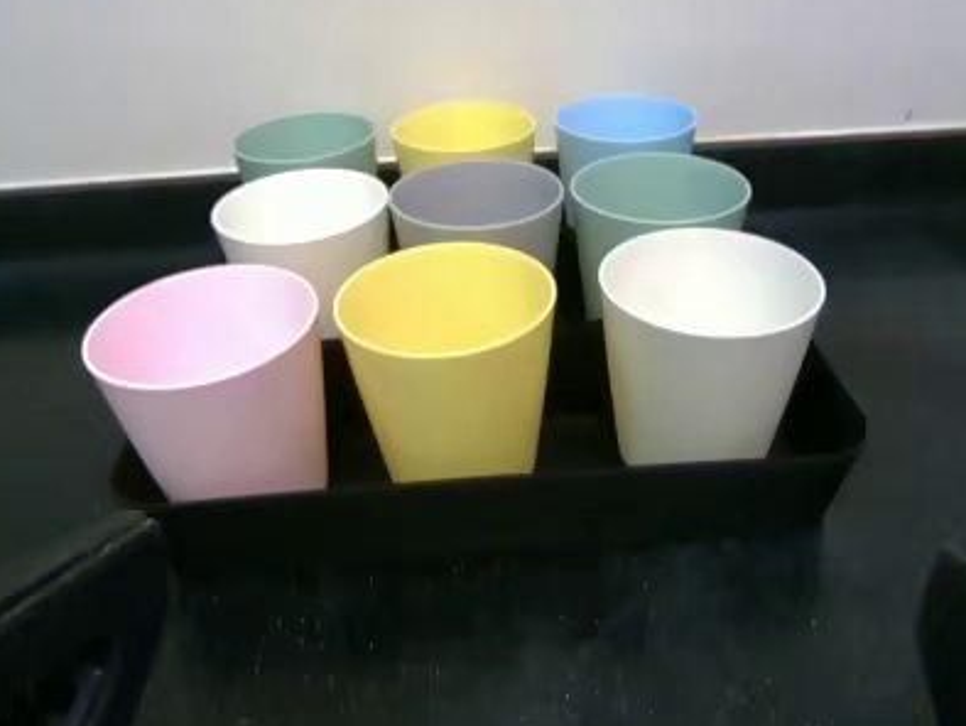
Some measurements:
Query: Suppose the pink cup located at [202, 347] stays put and the blue cup located at [643, 114] is blown away from it. Would the blue cup located at [643, 114] drift to the right in the photo?
Result: yes
Query: Which side of the pink cup located at [202, 347] is the midpoint between the pink cup located at [202, 347] and the blue cup located at [643, 114], right or left?
Result: right
Query: A robot ignoring depth compares the image sizes of the white cup located at [712, 293] and the blue cup located at [643, 114]. Would it underestimate or overestimate the true size of the white cup located at [712, 293] relative to the blue cup located at [643, 114]?
Result: overestimate
